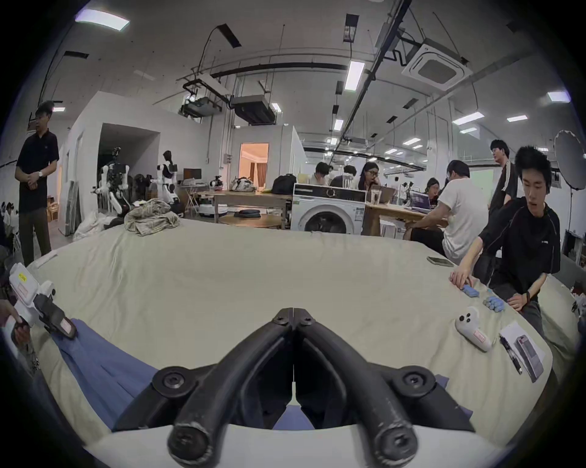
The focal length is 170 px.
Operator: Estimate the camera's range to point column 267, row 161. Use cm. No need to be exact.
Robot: 597 cm.
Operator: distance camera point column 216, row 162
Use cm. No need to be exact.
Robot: 543 cm.
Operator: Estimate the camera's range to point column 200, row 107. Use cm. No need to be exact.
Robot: 403 cm.
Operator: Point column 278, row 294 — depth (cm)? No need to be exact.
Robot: 40 cm.
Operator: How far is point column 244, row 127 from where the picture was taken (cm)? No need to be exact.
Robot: 570 cm.
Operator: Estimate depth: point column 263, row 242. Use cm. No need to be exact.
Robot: 75 cm.
